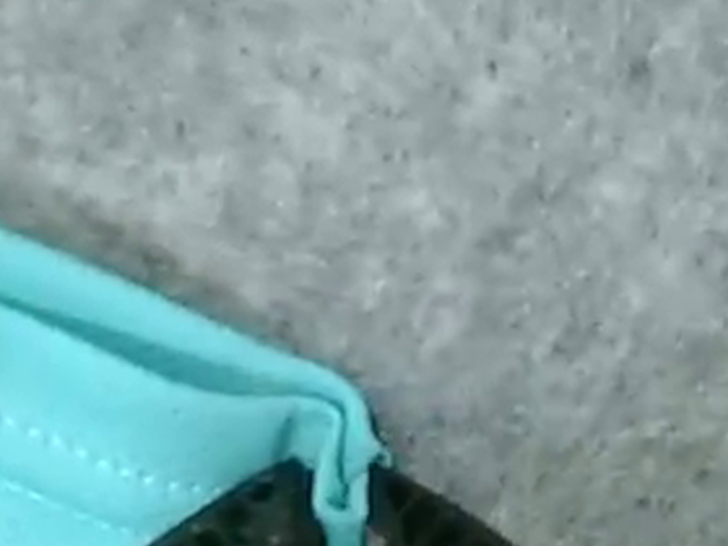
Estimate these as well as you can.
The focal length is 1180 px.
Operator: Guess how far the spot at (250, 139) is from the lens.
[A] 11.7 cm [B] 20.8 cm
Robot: [A]
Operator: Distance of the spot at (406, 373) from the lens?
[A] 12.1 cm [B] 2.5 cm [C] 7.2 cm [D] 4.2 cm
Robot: [A]
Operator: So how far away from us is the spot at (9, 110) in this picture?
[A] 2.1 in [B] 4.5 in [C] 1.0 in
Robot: [B]
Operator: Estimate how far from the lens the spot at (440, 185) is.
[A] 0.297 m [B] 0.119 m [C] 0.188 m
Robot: [B]
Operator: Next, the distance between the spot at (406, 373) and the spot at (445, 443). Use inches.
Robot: 0.3 in
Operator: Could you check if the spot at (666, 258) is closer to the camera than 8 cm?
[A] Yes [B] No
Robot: [B]
